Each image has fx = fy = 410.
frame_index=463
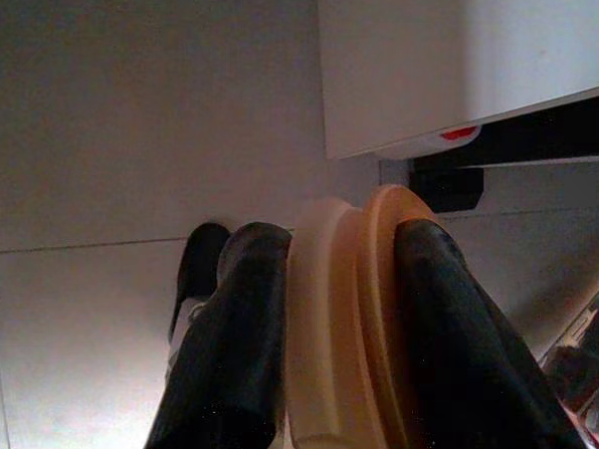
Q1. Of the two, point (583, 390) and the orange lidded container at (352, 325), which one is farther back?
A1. point (583, 390)

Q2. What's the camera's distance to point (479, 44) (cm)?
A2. 26.5 centimetres

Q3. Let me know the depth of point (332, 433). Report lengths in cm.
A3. 6.3 centimetres

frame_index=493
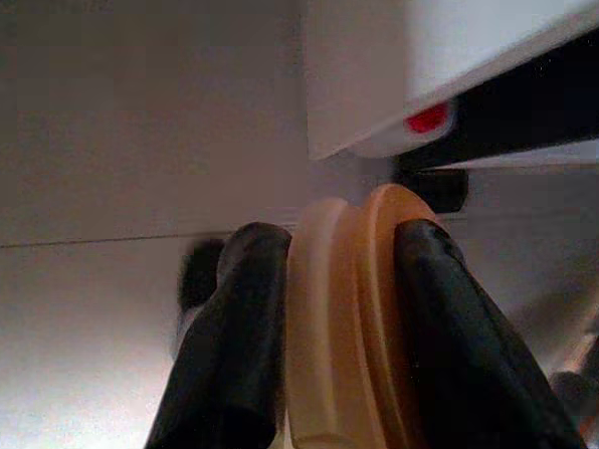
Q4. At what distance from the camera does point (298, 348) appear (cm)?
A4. 7.1 centimetres

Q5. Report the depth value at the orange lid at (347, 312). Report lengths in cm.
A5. 7.3 centimetres

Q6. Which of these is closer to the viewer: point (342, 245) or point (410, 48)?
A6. point (342, 245)

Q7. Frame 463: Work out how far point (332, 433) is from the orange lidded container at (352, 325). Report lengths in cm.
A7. 1.7 centimetres

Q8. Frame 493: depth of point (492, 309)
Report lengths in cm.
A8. 6.5 centimetres

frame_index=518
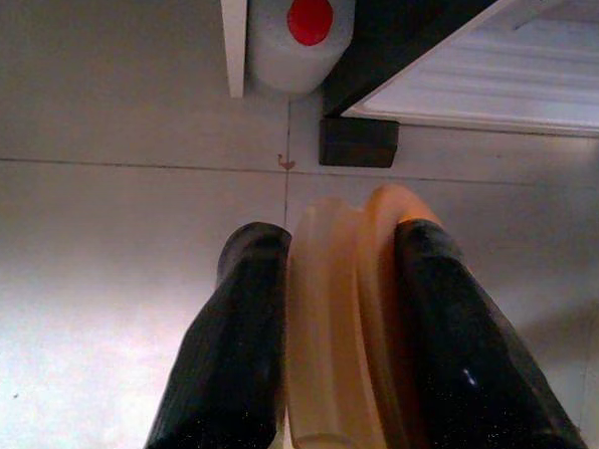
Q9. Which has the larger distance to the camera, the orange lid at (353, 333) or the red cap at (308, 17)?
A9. the red cap

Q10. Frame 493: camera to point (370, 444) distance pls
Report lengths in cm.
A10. 6.1 centimetres

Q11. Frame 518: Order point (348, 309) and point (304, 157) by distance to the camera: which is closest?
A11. point (348, 309)

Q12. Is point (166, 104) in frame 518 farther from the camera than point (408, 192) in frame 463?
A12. yes

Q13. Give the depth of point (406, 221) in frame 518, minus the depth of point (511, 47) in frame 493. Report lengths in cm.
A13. -10.4 centimetres

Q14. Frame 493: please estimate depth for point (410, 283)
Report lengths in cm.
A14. 7.3 centimetres

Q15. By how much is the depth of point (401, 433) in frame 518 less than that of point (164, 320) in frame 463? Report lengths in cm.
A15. 54.4 centimetres

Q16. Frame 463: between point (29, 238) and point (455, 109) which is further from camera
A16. point (29, 238)

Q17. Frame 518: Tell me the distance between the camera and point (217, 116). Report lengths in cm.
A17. 57.7 centimetres

